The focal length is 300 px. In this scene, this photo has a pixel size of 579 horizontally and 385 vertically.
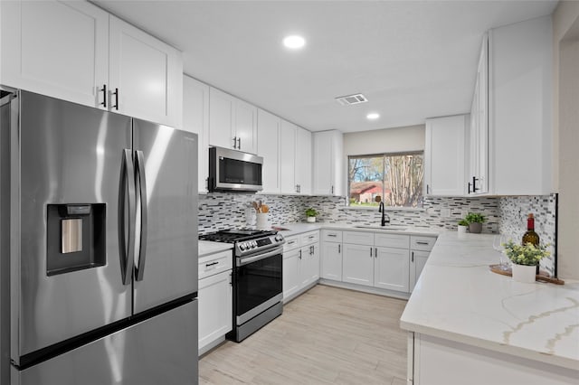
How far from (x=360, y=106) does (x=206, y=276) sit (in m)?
2.45

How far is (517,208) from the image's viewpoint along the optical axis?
261 cm

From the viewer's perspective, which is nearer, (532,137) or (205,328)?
(532,137)

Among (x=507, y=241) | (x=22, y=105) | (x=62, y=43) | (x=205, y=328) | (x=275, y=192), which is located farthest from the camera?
(x=275, y=192)

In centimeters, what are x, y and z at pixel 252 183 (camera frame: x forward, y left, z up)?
(322, 39, 9)

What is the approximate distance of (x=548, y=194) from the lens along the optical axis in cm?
163

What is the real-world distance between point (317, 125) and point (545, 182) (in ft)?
10.1

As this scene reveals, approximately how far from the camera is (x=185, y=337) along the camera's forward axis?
1.88m

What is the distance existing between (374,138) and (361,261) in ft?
6.36

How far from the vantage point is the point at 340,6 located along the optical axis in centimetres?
163

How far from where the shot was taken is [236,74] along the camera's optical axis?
256 cm

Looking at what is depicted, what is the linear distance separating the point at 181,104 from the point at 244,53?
587 mm

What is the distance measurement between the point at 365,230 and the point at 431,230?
94 centimetres

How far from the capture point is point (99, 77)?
165 centimetres

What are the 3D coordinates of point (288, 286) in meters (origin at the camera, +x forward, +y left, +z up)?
(3.56, 0.02, -1.11)

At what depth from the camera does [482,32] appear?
6.05 feet

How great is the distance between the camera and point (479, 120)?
226cm

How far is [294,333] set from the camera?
283 centimetres

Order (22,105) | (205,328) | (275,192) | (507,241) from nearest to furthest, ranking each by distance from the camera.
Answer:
1. (22,105)
2. (507,241)
3. (205,328)
4. (275,192)

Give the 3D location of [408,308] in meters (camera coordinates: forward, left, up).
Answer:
(1.27, -0.50, -0.49)

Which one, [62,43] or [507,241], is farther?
[507,241]

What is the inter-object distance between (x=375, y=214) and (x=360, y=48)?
10.1 feet

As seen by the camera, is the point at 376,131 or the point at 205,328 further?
the point at 376,131
